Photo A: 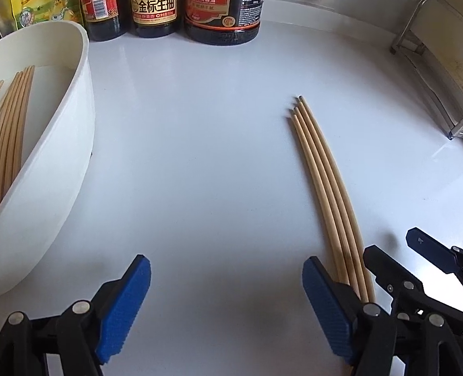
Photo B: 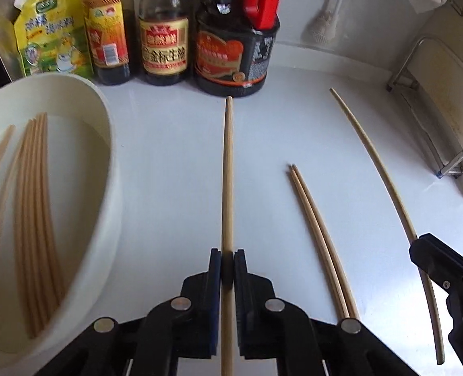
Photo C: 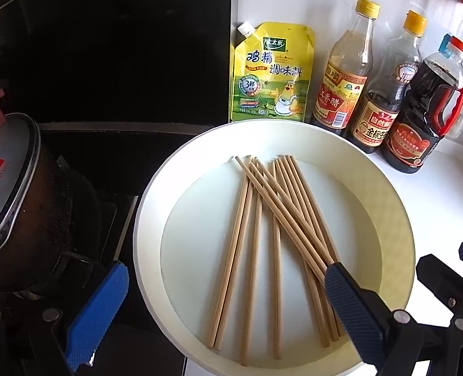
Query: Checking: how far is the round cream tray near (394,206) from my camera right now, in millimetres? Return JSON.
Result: {"answer_mm": 245}
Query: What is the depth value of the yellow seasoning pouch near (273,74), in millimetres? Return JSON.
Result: {"answer_mm": 359}
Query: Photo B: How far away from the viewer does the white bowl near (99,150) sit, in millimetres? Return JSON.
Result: {"answer_mm": 214}
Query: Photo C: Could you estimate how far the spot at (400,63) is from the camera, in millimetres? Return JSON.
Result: {"answer_mm": 245}
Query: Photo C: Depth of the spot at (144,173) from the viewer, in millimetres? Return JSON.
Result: {"answer_mm": 341}
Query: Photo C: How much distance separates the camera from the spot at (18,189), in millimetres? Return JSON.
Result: {"answer_mm": 138}
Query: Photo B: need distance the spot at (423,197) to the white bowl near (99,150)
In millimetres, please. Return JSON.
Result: {"answer_mm": 414}
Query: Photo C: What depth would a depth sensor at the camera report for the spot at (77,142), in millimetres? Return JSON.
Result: {"answer_mm": 380}
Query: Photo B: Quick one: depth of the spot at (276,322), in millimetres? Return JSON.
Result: {"answer_mm": 70}
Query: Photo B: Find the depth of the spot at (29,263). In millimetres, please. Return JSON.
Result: {"answer_mm": 146}
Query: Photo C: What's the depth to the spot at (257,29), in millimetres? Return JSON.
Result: {"answer_mm": 316}
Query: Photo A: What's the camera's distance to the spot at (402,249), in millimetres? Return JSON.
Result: {"answer_mm": 175}
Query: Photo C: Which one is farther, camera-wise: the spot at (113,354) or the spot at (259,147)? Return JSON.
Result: {"answer": "spot at (259,147)"}
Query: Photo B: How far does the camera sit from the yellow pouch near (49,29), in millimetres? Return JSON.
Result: {"answer_mm": 226}
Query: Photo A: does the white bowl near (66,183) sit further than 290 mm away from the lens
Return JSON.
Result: {"answer": false}
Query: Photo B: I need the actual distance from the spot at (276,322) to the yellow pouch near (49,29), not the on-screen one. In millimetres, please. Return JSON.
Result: {"answer_mm": 418}
